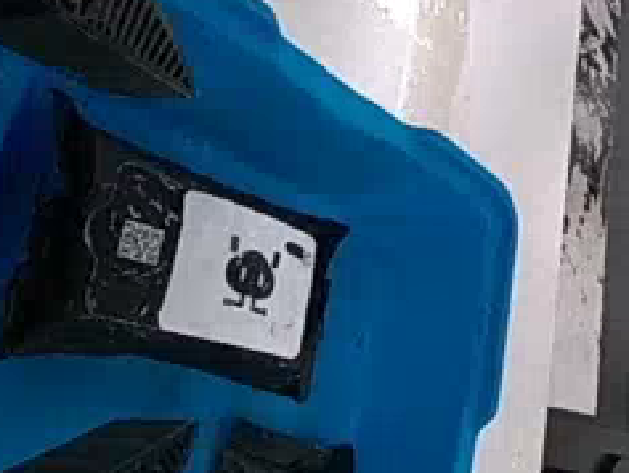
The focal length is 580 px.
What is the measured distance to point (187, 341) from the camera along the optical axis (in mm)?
213

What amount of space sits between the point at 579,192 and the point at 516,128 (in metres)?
1.755

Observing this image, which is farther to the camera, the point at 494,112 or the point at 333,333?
the point at 494,112

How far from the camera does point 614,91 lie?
2.272 metres

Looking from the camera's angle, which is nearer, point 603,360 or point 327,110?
point 327,110

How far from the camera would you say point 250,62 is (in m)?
0.218

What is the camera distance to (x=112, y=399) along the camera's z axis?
0.229 meters

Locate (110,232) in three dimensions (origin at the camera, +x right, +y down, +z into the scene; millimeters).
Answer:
(-65, -1, 199)

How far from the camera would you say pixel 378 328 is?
1.017 feet

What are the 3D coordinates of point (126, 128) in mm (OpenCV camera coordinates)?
(-71, -41, 236)

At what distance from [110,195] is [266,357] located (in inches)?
3.30

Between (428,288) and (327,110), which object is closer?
(327,110)

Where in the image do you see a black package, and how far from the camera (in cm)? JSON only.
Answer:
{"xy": [99, 259], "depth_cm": 19.6}

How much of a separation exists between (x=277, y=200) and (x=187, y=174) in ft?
0.227

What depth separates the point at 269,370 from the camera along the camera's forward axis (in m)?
0.237

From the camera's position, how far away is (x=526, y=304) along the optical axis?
0.423 m

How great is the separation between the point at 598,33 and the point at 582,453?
1647mm

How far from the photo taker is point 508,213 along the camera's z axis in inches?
11.41
